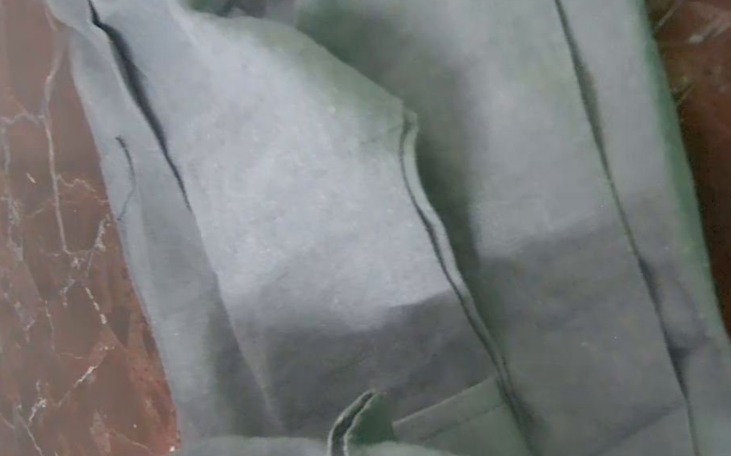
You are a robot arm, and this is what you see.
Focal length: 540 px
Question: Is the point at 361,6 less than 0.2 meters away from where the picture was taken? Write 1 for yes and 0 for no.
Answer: 1

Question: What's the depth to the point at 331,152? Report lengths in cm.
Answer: Roughly 15 centimeters.

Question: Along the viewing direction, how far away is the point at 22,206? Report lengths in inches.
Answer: Roughly 17 inches.

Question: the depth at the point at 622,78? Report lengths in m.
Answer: Roughly 0.12 meters.

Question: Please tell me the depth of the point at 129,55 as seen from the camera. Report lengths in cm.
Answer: Roughly 24 centimeters.

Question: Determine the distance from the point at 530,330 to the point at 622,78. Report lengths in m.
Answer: Roughly 0.06 meters.

